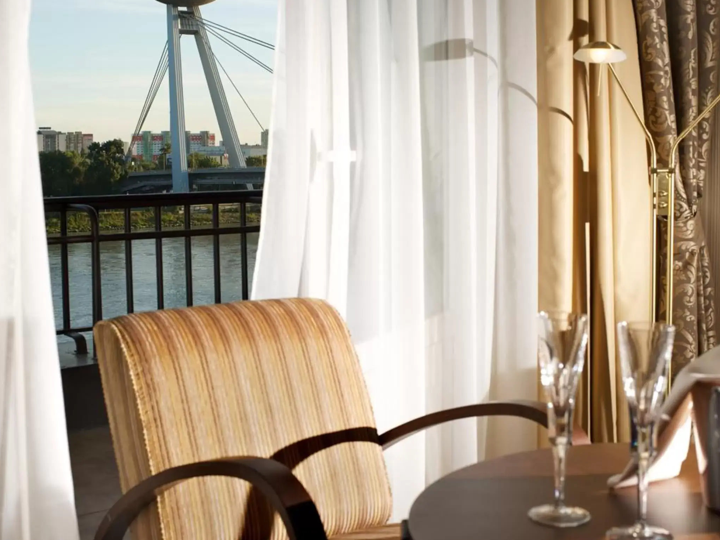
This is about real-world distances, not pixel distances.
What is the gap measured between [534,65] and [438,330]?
2.79ft

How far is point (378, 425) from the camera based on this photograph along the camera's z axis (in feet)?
8.74

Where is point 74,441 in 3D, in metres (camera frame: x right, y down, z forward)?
(-1.20, 0.72, 4.11)

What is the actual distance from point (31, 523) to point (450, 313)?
1276mm

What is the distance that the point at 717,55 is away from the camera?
335 cm

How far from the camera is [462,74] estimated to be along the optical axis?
278cm

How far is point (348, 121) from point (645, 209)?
113 centimetres

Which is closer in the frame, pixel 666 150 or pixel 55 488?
pixel 55 488

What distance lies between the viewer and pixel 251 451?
1.74 meters

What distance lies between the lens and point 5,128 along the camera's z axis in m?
1.94

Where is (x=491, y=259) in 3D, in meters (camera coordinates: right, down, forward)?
(0.39, -0.03, 2.92)

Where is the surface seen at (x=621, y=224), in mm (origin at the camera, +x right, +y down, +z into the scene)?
(823, -144, 3082)

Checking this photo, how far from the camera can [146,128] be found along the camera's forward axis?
26.0 ft

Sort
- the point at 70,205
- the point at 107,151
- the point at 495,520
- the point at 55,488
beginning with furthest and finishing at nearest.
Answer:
the point at 107,151, the point at 70,205, the point at 55,488, the point at 495,520

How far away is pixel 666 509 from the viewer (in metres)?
1.34

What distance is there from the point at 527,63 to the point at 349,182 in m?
0.73

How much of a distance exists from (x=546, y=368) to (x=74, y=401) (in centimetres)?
332

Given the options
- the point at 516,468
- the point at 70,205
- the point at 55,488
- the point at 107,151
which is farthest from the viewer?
the point at 107,151

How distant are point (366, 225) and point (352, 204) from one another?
7 cm

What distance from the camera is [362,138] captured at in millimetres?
2604

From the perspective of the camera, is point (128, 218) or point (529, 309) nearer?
point (529, 309)

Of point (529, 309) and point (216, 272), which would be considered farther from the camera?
point (216, 272)

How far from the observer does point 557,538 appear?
124cm
